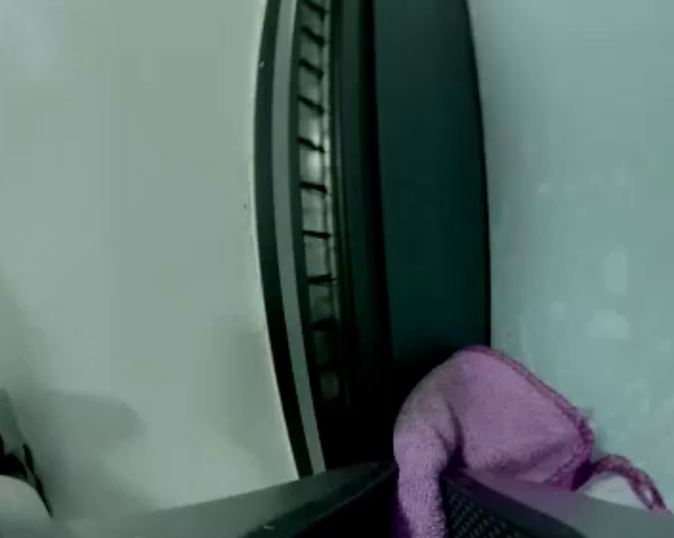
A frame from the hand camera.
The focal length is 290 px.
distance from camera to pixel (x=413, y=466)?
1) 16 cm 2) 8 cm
2) 8 cm
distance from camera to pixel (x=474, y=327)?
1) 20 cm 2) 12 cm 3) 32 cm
2) 12 cm
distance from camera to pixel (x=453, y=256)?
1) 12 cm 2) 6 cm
1) 12 cm
